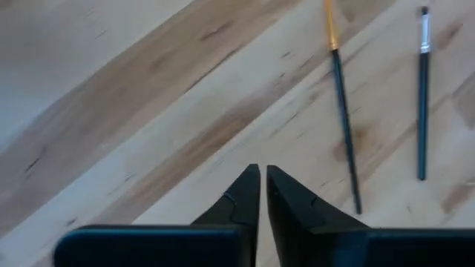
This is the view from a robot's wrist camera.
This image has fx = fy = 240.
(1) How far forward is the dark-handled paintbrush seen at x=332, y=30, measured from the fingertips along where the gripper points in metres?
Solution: About 0.094 metres.
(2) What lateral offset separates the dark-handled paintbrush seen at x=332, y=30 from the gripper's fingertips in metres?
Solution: Right: 0.058 metres.
